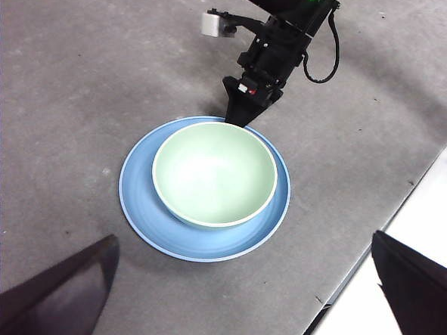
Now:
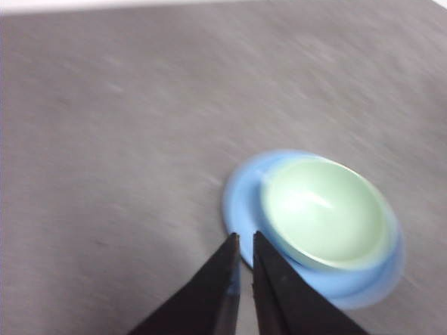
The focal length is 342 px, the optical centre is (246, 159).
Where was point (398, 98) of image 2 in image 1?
hidden
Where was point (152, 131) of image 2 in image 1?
[16, 134]
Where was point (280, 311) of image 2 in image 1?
on the gripper
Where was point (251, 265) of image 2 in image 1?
[160, 245]
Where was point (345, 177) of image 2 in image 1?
[231, 131]
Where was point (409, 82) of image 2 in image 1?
hidden
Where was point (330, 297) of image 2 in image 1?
[240, 248]
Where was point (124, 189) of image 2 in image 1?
[2, 209]
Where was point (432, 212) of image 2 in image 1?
[318, 139]
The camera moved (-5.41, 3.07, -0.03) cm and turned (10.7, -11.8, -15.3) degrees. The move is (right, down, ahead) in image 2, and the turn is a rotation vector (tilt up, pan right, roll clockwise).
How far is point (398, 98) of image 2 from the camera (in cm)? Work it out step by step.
Match in image 1: hidden, so can't triangulate
Depth by eye: about 65.6 cm
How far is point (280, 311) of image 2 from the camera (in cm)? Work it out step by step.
Match in image 1: it moves with the camera, so can't triangulate
Depth by eye: about 7.4 cm
